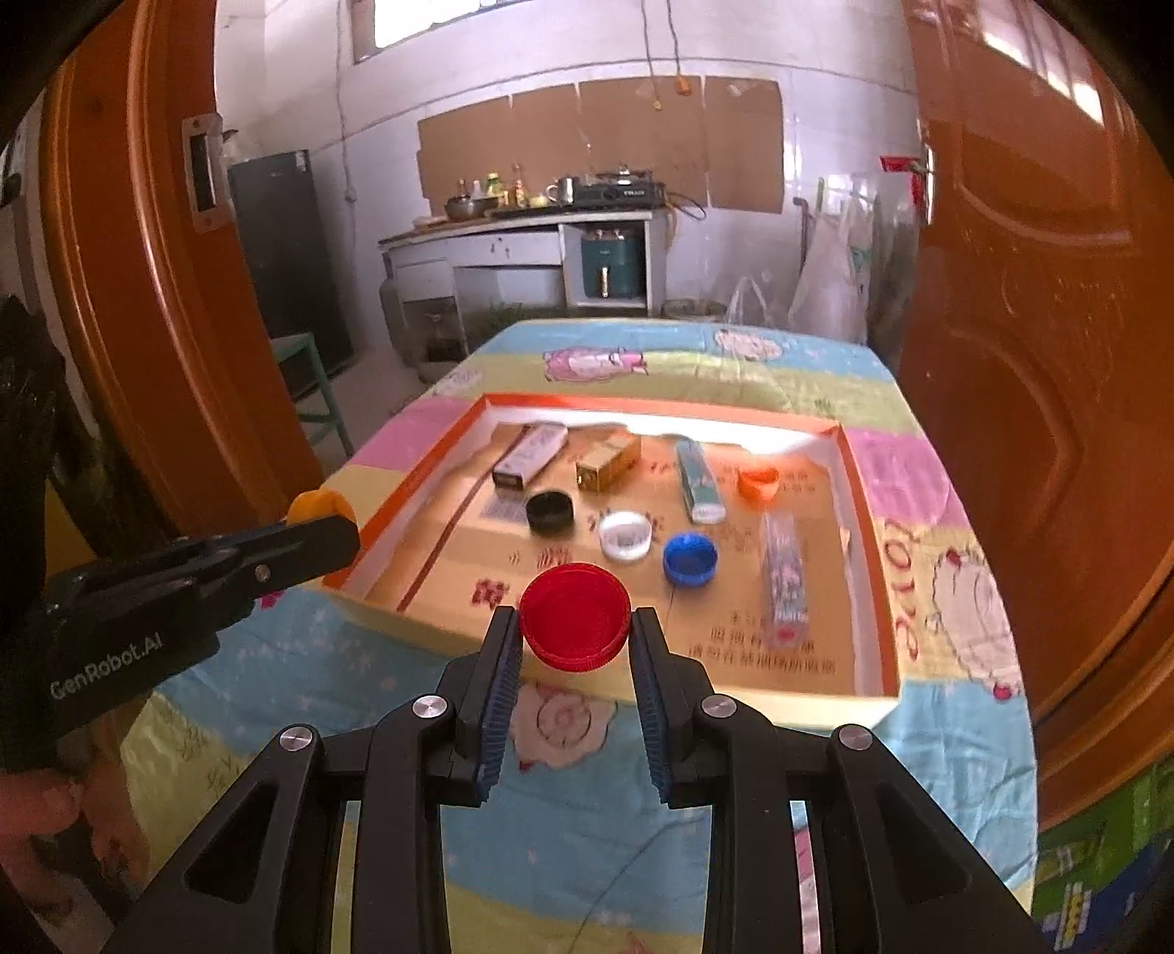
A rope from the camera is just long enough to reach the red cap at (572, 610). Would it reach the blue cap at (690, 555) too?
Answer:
no
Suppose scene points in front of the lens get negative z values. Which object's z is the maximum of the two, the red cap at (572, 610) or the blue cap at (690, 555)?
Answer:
the red cap
